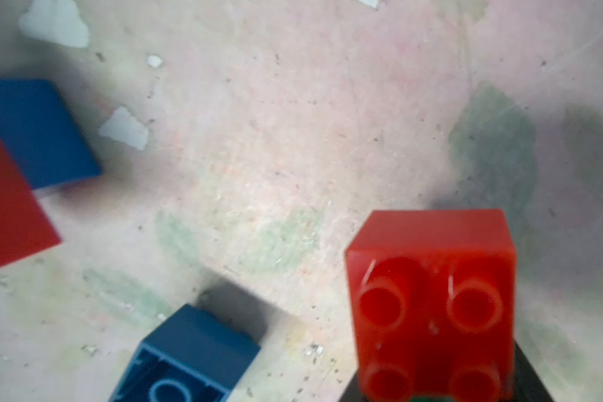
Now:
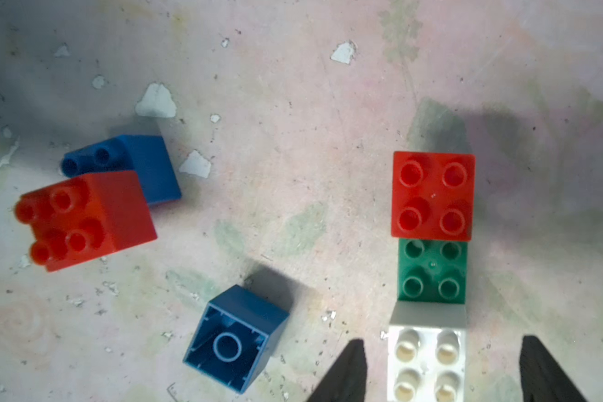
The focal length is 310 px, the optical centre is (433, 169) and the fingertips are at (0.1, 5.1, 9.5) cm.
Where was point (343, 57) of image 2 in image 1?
out of view
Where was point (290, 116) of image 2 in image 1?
[275, 78]
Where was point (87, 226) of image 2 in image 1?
out of view
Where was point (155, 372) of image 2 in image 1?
[75, 390]
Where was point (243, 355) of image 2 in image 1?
out of view
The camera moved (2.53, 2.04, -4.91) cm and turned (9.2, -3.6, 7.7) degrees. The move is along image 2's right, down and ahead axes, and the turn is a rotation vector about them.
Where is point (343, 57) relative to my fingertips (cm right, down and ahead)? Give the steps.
Match in image 1: out of view, so can't triangulate
Depth by eye ≈ 15.5 cm
Right of the camera ≈ -4.5 cm
Down from the camera ≈ -5.2 cm
From the fingertips = (right, down, depth) − fingertips = (-4.5, -5.2, 15.5) − (0.1, 5.1, 9.5) = (-4.6, -10.3, 6.0) cm
Would closing now pinch that exact spot? no
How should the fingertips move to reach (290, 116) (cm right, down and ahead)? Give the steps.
Match in image 1: (275, 78)
Lens distortion: small
With the camera's turn undone = (275, 78) rotated by (-9.2, 3.6, -7.7) degrees = (296, 151)
Shift in y = 151 − 116 = 35 px
Pixels from centre = 151 − 169 = -18 px
Depth = (focal length × move down − pixels from centre × move ahead) ÷ shift = (310 × 2.04 − (-18) × (-4.91)) ÷ 35 = (632.4 − 88.38) ÷ 35 = 544.02 ÷ 35 = 15.5 cm
Right of the camera ≈ -7.2 cm
Down from the camera ≈ -2.4 cm
From the fingertips = (right, down, depth) − fingertips = (-7.2, -2.4, 15.5) − (0.1, 5.1, 9.5) = (-7.3, -7.5, 6.0) cm
Would closing now pinch that exact spot? no
